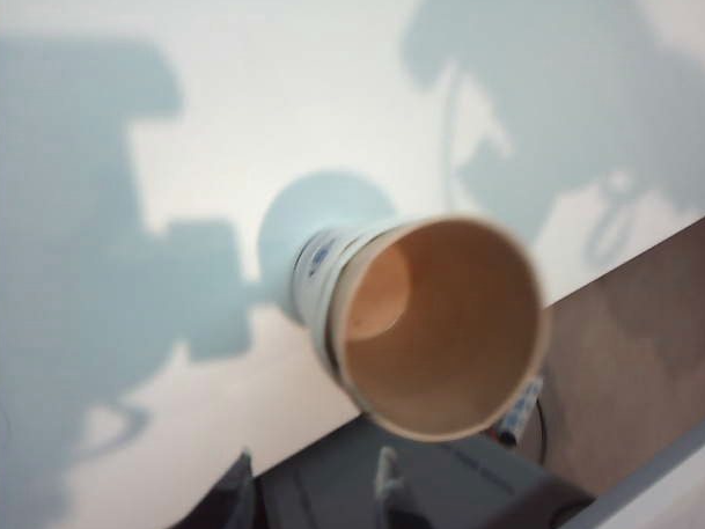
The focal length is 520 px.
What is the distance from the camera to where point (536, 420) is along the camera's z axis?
1300 millimetres

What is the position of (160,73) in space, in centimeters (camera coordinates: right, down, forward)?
(-8.4, -8.4, 23.4)

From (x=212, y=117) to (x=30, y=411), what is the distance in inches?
6.12

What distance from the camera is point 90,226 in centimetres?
23.6

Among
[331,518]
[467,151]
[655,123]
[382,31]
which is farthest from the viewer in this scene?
[331,518]

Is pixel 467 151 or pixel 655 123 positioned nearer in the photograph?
pixel 467 151

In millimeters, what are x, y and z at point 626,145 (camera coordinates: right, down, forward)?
(174, -76, 331)

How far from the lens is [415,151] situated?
0.282 metres

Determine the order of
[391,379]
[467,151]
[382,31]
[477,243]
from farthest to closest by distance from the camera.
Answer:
[467,151], [382,31], [391,379], [477,243]

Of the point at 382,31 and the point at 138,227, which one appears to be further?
the point at 382,31

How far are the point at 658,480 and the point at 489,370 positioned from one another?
318mm

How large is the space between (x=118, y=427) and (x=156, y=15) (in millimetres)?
188

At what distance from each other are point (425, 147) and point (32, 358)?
21.4 centimetres

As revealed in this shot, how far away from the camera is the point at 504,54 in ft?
0.951

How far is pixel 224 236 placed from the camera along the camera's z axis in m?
0.256

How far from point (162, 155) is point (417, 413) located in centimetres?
15.9

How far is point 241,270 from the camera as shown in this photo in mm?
261

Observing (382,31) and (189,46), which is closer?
(189,46)

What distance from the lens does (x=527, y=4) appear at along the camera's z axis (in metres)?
0.289

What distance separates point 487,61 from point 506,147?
1.89 inches

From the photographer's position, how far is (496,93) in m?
0.292

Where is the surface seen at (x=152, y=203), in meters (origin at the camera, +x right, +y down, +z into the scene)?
(-0.091, -0.028, 0.243)

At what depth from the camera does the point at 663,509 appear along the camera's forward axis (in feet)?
1.320
